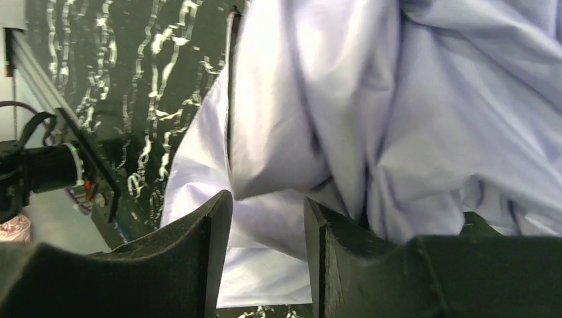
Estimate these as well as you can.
Q: Are my fingertips within 14 cm of the fabric at pixel (391, 117)? (yes/no)
A: Yes.
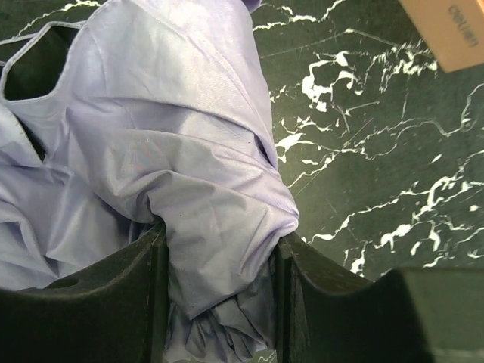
Q: Are my fingertips within 10 cm of the fabric at pixel (91, 140)? (yes/no)
A: Yes.
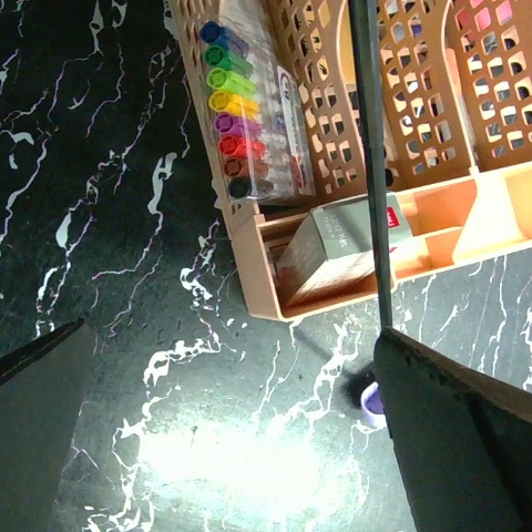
Q: Are my fingertips within 5 cm of the thin dark shaft at pixel (364, 28)? (yes/no)
A: No.
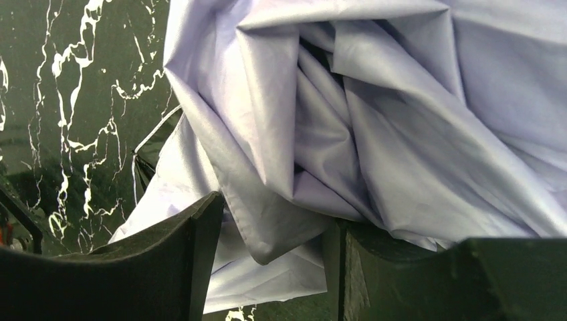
Q: Are my fingertips within 20 cm of the fabric at pixel (374, 110)? (yes/no)
A: Yes.
